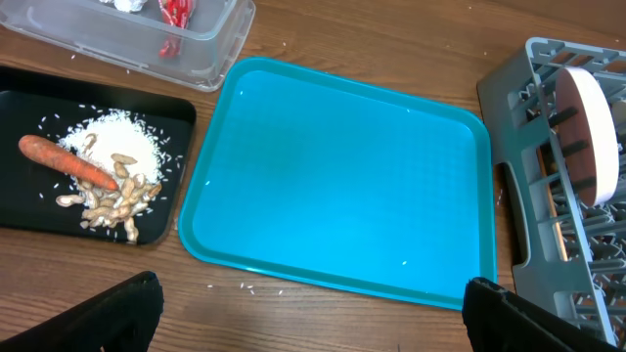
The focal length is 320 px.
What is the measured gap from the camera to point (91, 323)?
6.6 centimetres

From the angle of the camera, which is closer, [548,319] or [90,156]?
[548,319]

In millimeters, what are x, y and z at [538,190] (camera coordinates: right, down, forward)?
(298, 17, 418)

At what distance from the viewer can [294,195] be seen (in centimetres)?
42.0

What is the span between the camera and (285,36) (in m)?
0.51

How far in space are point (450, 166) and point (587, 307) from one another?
0.23 m

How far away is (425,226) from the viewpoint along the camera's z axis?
43.6 centimetres

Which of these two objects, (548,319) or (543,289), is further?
(543,289)

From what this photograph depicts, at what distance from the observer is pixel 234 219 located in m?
0.40

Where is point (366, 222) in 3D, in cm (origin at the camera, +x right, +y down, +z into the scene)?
(7.0, 6.0, 42.4)

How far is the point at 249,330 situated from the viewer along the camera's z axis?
35.6cm

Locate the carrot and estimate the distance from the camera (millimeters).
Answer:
(67, 163), 355 millimeters

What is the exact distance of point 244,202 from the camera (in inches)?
15.92

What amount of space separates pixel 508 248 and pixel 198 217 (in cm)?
42.6

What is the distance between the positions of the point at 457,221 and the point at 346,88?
25.4cm

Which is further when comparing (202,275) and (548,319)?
(202,275)

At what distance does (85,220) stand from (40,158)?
8.3 centimetres

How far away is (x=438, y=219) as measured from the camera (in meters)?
0.44
